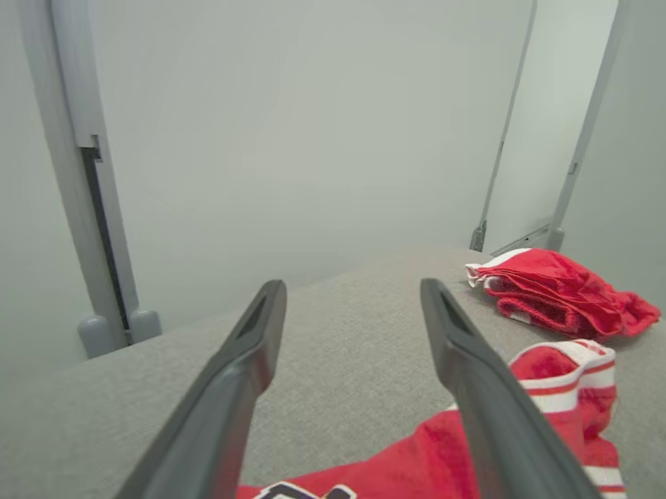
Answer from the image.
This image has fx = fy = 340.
(1) Checking: how far is pixel (x=486, y=126) from my camera right now? Roughly is fine. Answer in a sentence.
Solution: Pixel (x=486, y=126) sits about 89 centimetres away.
(2) What's the as-the-crow-flies distance from pixel (x=316, y=213) to pixel (x=526, y=111)? Roughly is fine. Tell me briefly.
Solution: Straight line: 73 centimetres.
(3) Does pixel (x=141, y=27) or pixel (x=526, y=111) sit farther from the camera? Answer in a sentence.
Solution: My answer is pixel (x=526, y=111).
